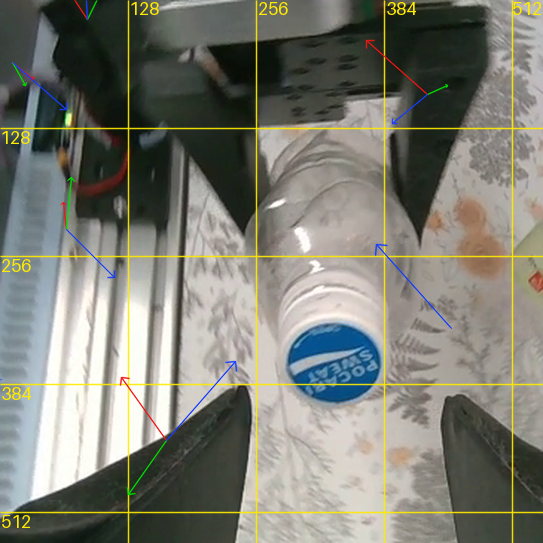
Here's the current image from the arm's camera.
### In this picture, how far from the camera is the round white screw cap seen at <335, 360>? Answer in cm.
15 centimetres

